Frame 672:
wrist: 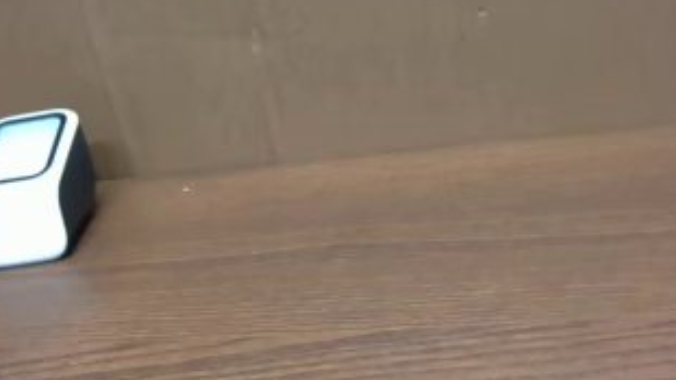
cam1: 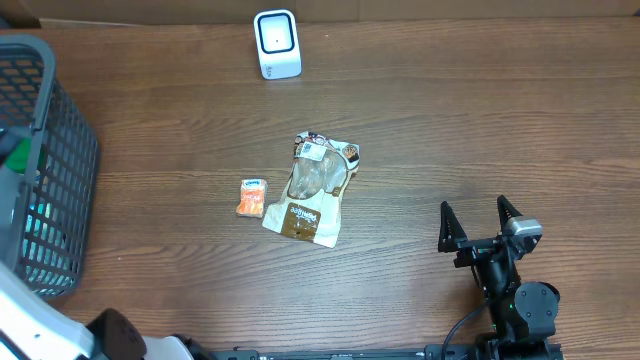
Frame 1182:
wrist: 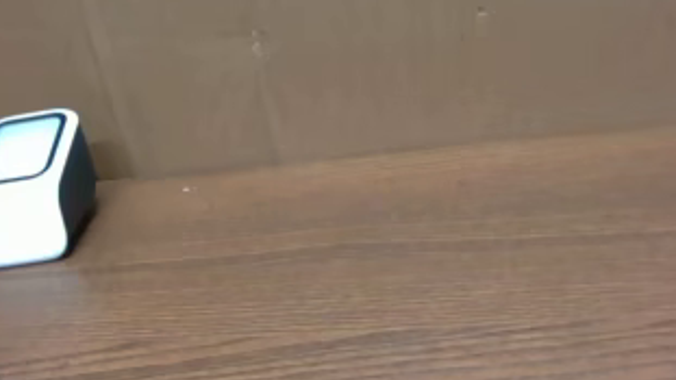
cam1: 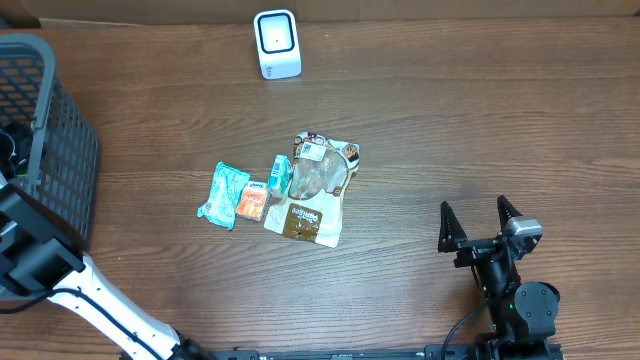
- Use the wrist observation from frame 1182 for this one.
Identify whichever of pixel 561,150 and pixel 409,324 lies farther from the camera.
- Pixel 561,150.
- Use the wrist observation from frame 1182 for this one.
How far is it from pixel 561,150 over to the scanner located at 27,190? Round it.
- Around 0.42 m.
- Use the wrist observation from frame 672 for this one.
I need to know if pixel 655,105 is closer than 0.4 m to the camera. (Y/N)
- N.
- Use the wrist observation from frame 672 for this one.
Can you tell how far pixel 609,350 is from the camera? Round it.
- Around 0.36 m.
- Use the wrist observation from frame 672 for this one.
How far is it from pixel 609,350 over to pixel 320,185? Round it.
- Around 0.29 m.
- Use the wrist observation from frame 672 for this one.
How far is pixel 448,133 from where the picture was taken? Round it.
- Around 0.62 m.
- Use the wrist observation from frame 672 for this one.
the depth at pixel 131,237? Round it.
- Around 0.57 m.
